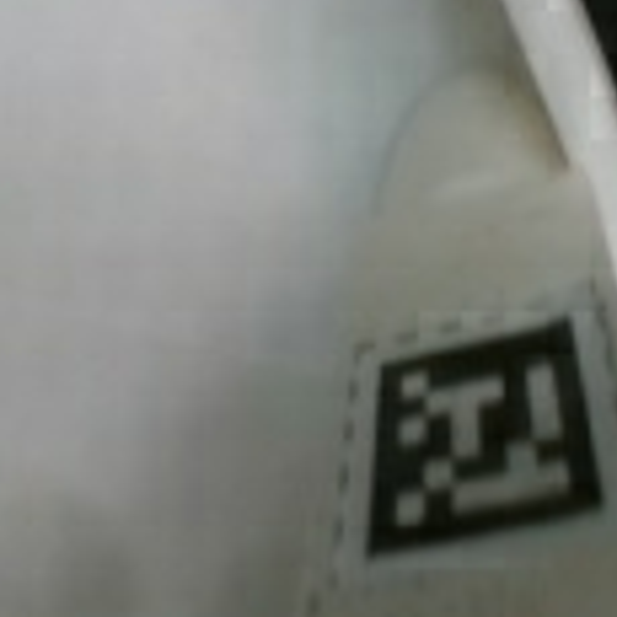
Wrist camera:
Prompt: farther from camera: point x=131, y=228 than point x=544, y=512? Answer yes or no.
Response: Yes.

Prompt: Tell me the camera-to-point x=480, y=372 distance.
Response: Approx. 3.3 inches.

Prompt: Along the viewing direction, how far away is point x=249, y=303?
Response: Approx. 5.7 inches.

